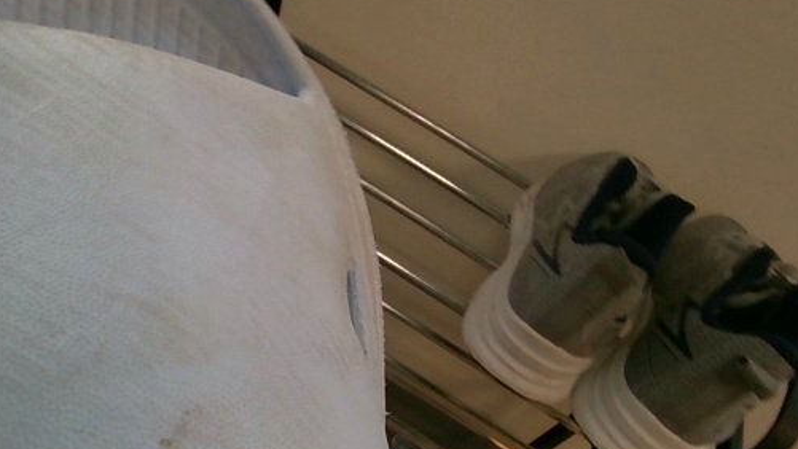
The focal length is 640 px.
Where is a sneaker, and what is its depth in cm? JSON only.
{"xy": [596, 298], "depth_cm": 36.6}
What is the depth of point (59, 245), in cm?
6.1
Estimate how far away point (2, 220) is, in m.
0.061
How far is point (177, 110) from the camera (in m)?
0.076
